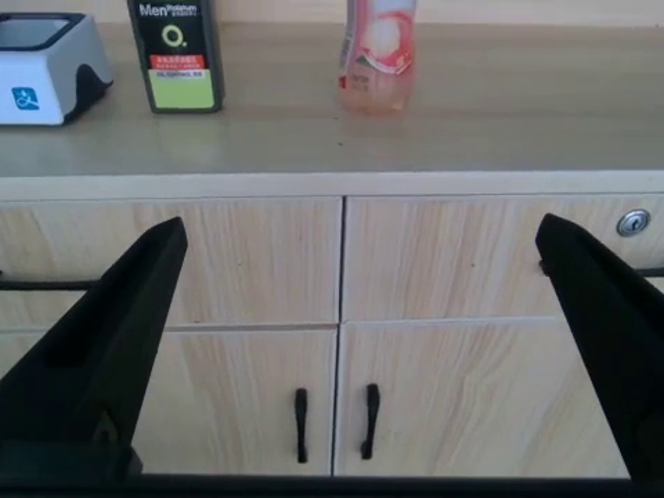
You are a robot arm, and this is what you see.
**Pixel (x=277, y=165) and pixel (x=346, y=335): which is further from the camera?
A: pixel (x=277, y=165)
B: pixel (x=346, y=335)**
B

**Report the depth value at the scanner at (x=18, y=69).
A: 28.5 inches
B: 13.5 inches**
B

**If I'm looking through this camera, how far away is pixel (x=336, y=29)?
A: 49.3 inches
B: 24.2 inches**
B

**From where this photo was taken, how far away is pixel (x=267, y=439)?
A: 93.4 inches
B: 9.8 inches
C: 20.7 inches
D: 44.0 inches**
C

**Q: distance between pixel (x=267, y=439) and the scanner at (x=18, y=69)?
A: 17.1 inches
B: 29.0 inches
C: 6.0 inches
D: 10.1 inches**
A

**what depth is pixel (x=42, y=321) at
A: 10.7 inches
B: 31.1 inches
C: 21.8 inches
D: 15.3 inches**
D

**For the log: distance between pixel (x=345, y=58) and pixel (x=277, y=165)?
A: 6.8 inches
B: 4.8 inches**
B

